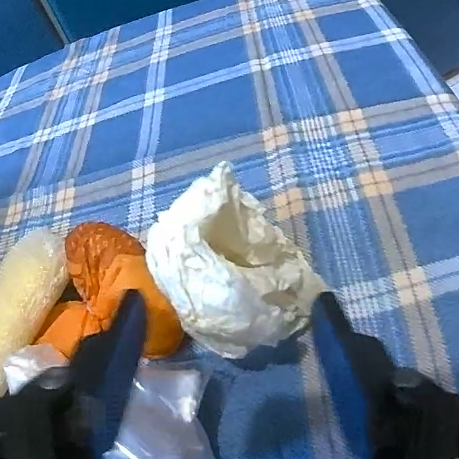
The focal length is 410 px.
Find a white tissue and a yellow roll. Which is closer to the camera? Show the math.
White tissue: pixel (239, 285), depth ≈ 9.7 cm
Yellow roll: pixel (30, 279), depth ≈ 14.7 cm
Compare the depths: 9.7 < 14.7
Closer: white tissue
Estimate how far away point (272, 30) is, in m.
0.254
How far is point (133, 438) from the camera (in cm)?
9.7
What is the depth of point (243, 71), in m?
0.233
